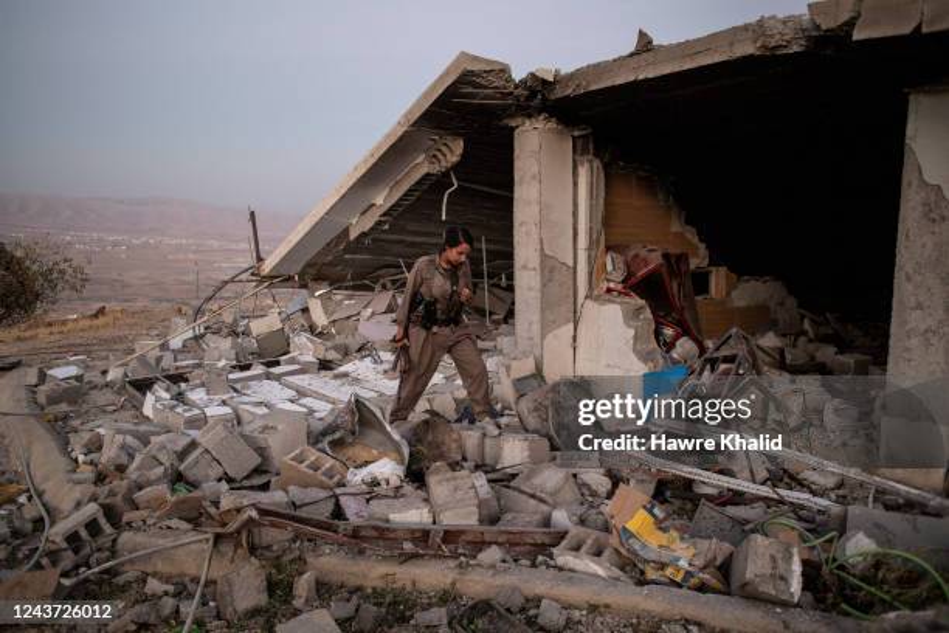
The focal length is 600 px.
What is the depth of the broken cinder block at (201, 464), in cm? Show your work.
Endpoints: (191, 452), (216, 481)
Physical size ≈ 28.7 cm
Size in pixels = √((216 - 191)² + (481 - 452)²) = 38 px
Distance from the camera = focal length × physical size / size in pixels = 600 × 28.7 / 38 = 453.2 cm
